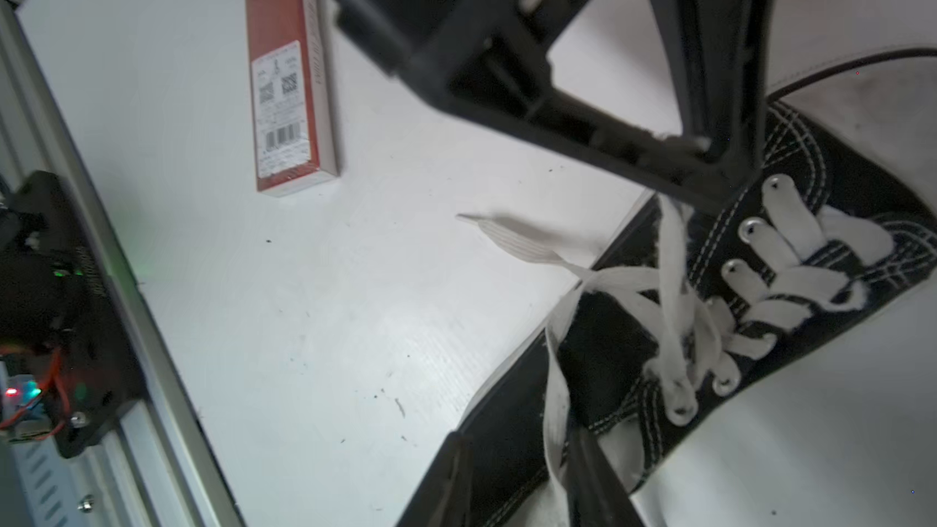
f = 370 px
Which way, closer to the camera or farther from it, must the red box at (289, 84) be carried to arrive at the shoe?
closer

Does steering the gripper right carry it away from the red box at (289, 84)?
Yep.

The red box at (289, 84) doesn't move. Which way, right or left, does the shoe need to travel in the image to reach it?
left

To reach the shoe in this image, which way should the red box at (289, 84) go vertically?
down

